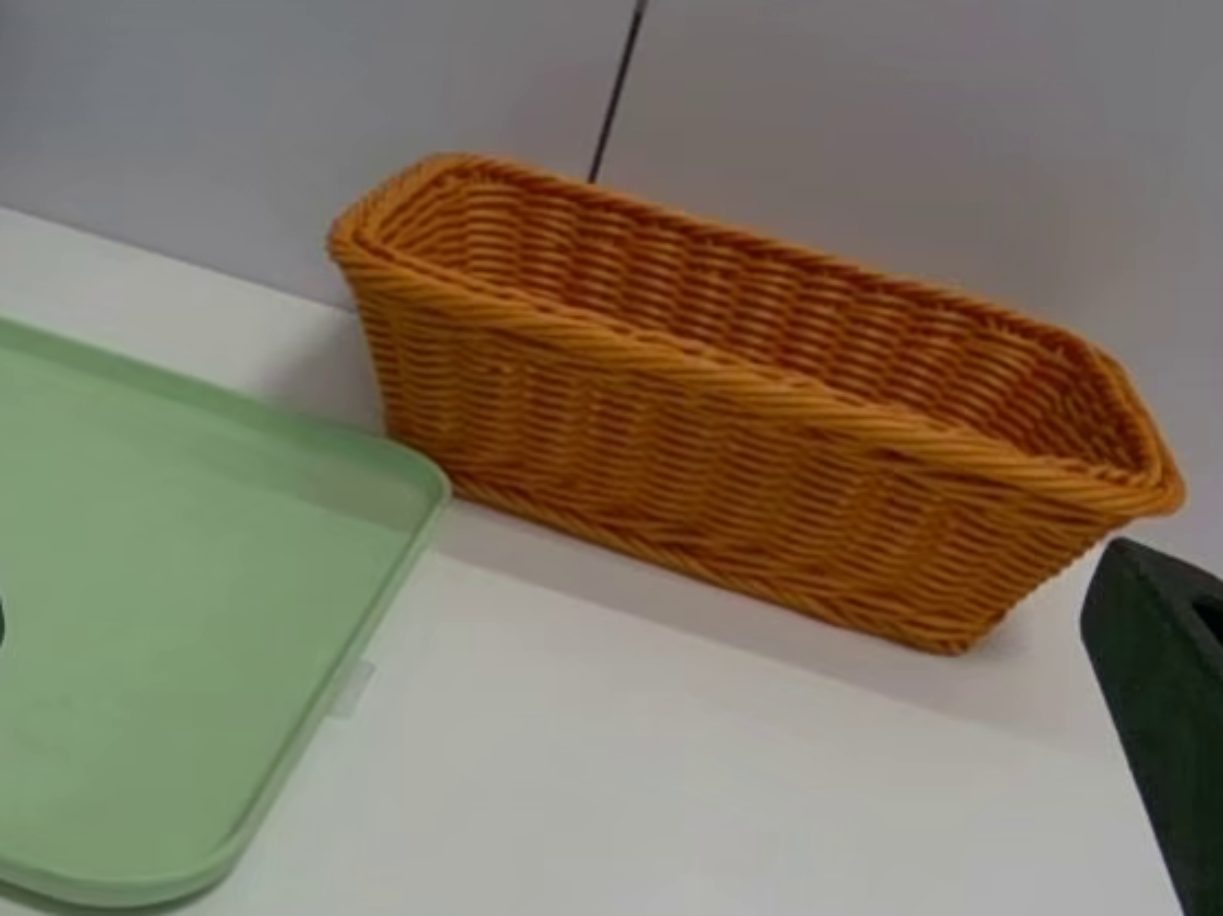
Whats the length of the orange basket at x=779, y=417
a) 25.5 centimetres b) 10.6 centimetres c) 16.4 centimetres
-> a)
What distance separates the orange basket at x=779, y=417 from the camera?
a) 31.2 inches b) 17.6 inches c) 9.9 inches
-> b)
